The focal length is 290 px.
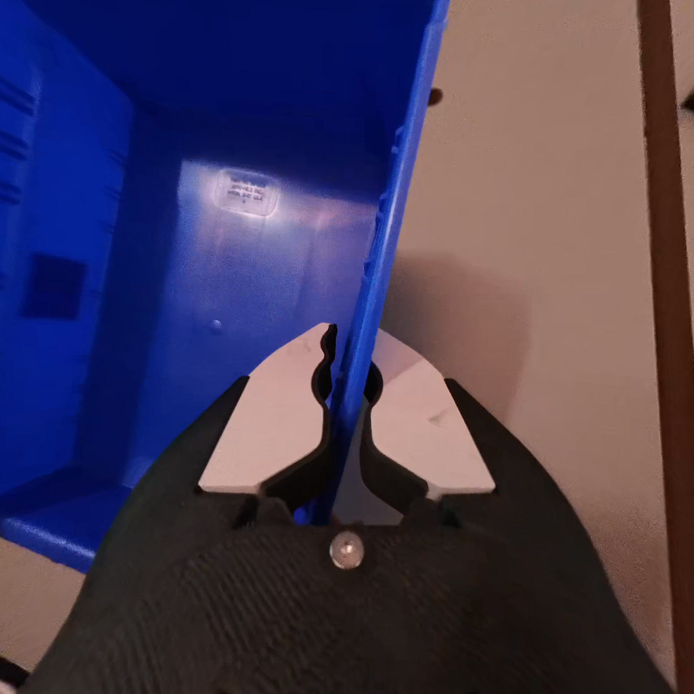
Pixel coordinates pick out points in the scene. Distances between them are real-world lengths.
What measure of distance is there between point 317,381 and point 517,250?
0.223m

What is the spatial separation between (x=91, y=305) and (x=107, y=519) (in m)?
0.138

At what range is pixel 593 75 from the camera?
245 millimetres

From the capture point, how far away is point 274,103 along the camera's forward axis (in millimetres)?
168

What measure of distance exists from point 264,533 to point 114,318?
0.216 m

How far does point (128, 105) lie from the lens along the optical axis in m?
0.192

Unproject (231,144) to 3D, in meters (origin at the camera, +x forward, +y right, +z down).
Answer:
(0.193, -0.076, -0.134)

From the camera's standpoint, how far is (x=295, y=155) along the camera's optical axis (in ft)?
0.621

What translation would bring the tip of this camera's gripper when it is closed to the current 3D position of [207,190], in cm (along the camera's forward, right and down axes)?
(5.1, -9.4, -9.7)

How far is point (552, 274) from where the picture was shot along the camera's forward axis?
226 millimetres

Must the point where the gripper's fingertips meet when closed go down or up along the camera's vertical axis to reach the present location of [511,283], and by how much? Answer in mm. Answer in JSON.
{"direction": "up", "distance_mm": 43}

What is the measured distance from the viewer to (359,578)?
4.7 cm

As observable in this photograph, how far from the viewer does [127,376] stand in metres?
0.201

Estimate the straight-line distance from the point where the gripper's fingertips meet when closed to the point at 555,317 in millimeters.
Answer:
175

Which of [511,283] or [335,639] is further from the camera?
[511,283]

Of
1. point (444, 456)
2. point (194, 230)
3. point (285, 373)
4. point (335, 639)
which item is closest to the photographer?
point (335, 639)

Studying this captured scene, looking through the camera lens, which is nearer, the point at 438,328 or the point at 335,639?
the point at 335,639

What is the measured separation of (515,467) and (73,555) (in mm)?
218

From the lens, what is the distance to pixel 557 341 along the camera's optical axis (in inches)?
8.52

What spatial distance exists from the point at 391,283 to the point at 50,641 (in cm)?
47.5

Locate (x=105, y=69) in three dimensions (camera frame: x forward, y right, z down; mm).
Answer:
(172, -142, -164)

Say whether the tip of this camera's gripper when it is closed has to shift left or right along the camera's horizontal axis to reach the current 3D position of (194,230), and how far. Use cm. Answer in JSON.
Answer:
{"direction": "left", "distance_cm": 10.3}

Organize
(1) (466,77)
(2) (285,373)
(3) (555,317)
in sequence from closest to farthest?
1. (2) (285,373)
2. (3) (555,317)
3. (1) (466,77)

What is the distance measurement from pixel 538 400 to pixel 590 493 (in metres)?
0.066

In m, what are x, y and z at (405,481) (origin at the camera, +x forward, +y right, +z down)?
(0.067, 0.013, 0.031)

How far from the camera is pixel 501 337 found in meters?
0.227

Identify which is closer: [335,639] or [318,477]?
[335,639]
